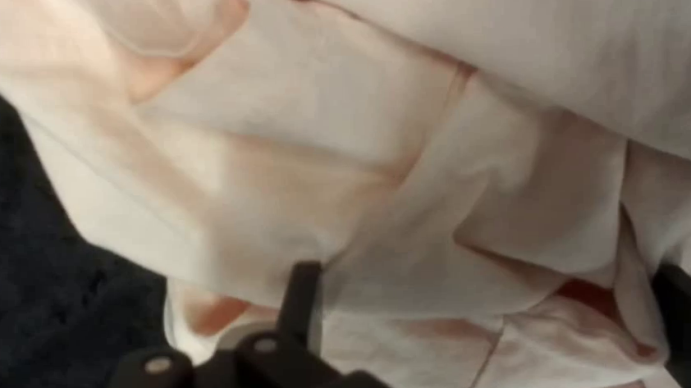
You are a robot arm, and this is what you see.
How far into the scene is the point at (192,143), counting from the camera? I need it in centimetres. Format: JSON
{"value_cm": 14.8}
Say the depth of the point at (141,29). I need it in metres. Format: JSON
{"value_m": 0.141}
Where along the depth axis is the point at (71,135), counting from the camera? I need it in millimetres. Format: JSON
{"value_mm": 144}
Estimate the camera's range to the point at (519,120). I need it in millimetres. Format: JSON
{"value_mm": 141}
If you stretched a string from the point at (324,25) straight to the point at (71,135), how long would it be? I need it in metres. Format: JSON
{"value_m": 0.065}
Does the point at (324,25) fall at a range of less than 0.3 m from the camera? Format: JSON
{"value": true}
